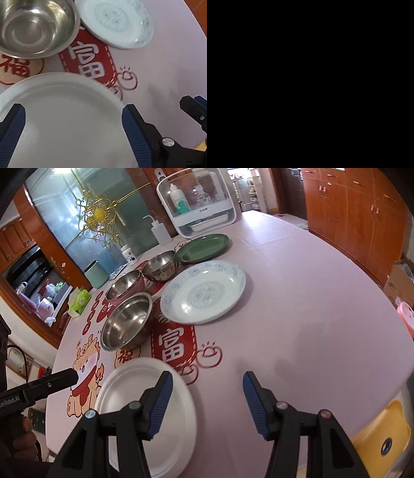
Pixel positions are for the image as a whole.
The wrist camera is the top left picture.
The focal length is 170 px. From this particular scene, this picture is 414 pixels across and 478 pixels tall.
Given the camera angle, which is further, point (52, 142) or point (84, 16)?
point (84, 16)

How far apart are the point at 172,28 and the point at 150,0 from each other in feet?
0.331

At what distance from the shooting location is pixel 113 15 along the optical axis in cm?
34.4

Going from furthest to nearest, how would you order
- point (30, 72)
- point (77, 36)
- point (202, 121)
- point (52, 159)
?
1. point (77, 36)
2. point (30, 72)
3. point (52, 159)
4. point (202, 121)

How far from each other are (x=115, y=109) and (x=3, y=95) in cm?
16.5

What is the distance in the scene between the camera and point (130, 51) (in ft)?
1.108

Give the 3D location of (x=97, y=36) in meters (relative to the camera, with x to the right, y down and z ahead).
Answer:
(-0.009, -0.082, 0.294)

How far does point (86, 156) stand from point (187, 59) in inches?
13.67

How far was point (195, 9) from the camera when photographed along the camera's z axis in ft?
5.225

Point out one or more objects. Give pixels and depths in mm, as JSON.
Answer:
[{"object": "flat plate", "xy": [61, 153], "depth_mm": 224}, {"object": "large bowl", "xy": [29, 20], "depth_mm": 265}, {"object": "patterned plate", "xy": [113, 15], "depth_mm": 345}]

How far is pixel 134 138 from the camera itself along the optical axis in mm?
99

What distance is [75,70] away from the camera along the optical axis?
0.275 m

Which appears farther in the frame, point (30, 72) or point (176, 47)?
point (176, 47)

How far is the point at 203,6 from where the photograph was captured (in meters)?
1.496

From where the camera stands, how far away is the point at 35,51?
255 millimetres

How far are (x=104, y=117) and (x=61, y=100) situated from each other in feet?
0.236

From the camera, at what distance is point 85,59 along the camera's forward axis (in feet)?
0.949

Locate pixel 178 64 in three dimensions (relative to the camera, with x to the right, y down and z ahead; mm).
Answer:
(184, -41, 391)
